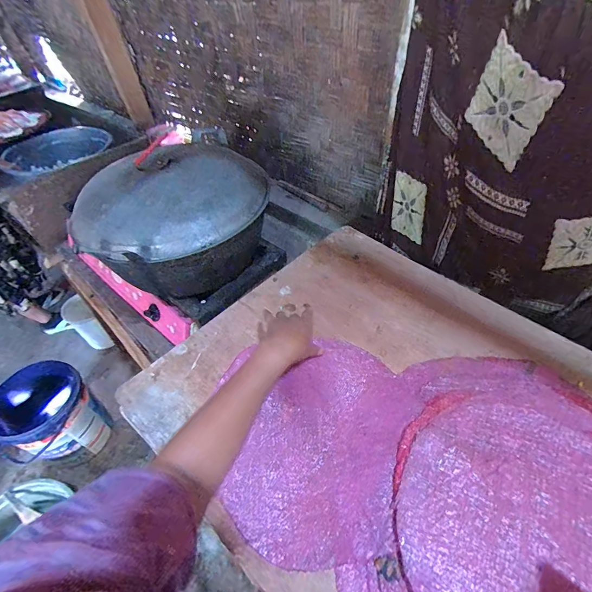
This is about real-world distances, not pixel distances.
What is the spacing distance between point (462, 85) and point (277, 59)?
2.060 ft

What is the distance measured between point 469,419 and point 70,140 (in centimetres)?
192.1

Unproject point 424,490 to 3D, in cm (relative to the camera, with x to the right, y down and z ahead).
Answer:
(17.4, 26.4, 46.9)

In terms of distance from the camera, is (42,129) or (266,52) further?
(42,129)

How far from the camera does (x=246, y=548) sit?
0.46 meters

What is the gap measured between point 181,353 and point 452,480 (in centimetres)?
49.2

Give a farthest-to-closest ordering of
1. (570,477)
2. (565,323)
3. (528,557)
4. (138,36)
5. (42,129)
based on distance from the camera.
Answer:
1. (42,129)
2. (138,36)
3. (565,323)
4. (570,477)
5. (528,557)

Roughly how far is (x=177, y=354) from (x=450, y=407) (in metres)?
0.49

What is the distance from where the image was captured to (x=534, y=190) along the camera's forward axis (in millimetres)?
577

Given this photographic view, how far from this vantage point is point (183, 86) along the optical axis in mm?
1415

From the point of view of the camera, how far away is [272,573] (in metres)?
0.44

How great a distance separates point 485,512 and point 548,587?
0.289 feet

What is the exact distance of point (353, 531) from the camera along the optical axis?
0.46m

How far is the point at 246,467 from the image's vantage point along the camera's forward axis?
0.50 metres

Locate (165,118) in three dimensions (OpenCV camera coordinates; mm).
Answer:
(-656, -893, 1740)

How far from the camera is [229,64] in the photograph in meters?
1.14

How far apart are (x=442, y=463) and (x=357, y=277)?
1.326ft

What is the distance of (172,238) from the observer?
0.68m

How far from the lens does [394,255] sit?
2.623ft

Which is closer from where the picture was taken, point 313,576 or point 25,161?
point 313,576

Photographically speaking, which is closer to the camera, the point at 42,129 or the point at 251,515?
the point at 251,515

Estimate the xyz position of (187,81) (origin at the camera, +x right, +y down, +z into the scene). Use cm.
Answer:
(-43.4, -86.0, 138.8)

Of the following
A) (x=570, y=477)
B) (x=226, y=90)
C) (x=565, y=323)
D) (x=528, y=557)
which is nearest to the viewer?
(x=528, y=557)
